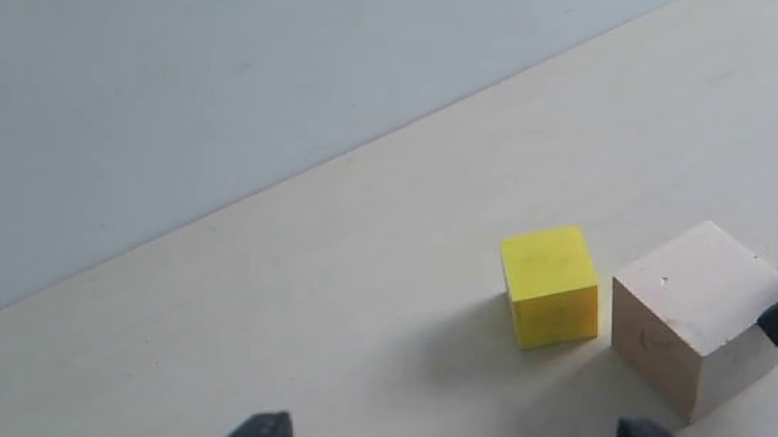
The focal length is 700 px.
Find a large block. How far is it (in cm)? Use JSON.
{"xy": [690, 301], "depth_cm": 42.7}
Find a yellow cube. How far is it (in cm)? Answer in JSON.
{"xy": [551, 276], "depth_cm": 48.2}
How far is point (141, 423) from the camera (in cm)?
53.4
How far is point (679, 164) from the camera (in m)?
0.619
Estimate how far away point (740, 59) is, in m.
0.698
